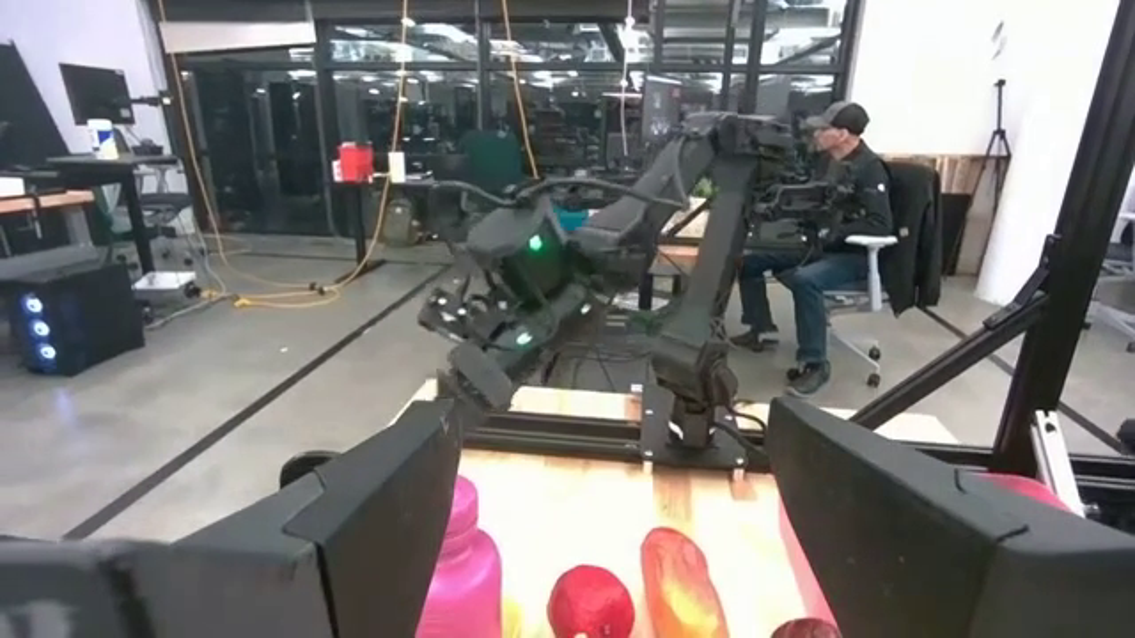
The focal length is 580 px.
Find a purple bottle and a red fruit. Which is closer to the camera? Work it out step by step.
Purple bottle: pixel (463, 601), depth ~ 35.0 cm
Red fruit: pixel (589, 603), depth ~ 42.4 cm
Compare the depths: 35.0 < 42.4
Closer: purple bottle
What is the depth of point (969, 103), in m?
3.915
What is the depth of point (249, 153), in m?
4.697
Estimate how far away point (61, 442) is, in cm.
225.9
